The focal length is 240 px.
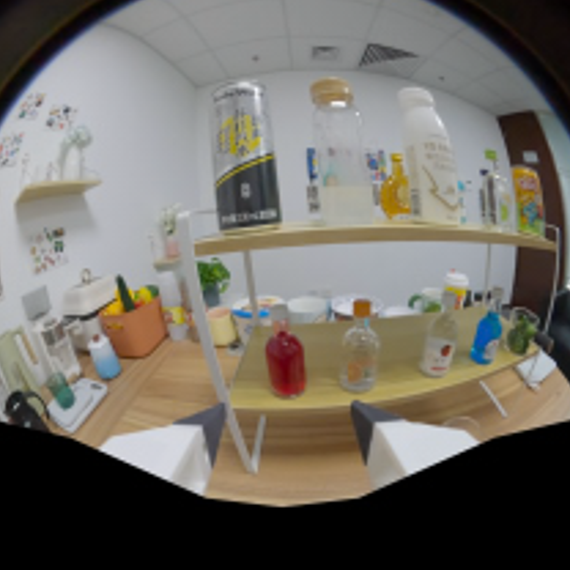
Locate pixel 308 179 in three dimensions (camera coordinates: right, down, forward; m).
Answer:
(0.192, -0.866, 1.827)

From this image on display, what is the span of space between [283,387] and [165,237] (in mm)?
1373

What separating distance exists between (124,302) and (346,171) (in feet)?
2.032

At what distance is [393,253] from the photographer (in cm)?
195.2

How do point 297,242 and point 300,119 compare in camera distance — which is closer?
point 297,242

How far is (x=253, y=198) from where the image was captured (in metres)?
0.176

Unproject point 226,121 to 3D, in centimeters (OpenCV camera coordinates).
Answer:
(-4.7, -13.4, 15.8)

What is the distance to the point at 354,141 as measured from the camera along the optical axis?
165 mm

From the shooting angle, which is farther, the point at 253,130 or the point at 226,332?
the point at 226,332

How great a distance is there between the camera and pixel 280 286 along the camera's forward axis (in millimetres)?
2091

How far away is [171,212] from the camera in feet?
4.108

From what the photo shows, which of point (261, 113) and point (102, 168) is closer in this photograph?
point (261, 113)

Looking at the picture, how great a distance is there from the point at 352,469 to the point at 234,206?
0.368 m

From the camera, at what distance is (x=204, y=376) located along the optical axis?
52.1 cm

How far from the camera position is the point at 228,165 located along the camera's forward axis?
16.9 cm

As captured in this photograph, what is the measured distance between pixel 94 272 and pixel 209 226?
1.276 meters

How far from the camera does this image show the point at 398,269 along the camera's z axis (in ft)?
6.529
